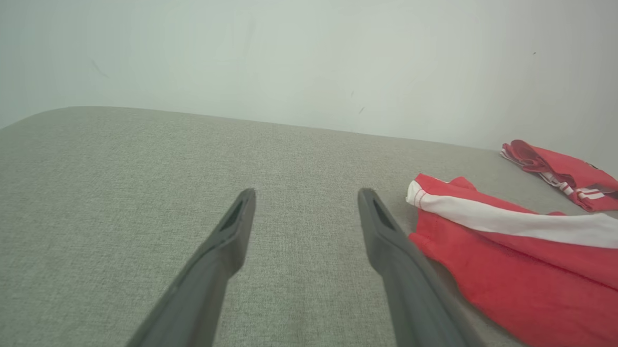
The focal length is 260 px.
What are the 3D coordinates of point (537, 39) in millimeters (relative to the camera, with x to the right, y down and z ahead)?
(535, -314, 594)

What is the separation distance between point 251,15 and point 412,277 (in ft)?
1.90

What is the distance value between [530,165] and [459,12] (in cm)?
35.3

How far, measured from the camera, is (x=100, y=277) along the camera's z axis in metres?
0.17

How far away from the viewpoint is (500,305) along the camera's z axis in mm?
187

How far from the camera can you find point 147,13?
0.49 m

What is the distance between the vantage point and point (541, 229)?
199mm

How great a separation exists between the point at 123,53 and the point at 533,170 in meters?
0.82

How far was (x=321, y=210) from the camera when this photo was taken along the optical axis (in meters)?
0.26

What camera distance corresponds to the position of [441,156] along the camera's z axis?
0.44 m

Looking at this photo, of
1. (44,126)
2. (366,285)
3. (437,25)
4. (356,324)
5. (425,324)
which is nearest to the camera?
(425,324)

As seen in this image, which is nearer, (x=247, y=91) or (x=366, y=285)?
(x=366, y=285)

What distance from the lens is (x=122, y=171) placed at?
25.9 centimetres

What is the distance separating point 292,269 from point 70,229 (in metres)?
0.18

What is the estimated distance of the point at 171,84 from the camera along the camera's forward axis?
0.56m

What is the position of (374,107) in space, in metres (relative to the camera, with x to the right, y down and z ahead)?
(0.160, -0.163, 0.637)

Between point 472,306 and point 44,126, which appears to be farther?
point 44,126

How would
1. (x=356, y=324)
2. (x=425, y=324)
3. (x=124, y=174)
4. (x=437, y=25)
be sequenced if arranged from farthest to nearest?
1. (x=437, y=25)
2. (x=124, y=174)
3. (x=356, y=324)
4. (x=425, y=324)

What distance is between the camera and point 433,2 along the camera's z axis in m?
0.54

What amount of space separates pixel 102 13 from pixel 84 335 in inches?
23.52

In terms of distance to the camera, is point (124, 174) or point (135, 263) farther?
point (124, 174)

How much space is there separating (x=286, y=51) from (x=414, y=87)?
12.31 inches

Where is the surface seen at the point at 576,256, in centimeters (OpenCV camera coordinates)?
(21.1, 6.5, 19.1)
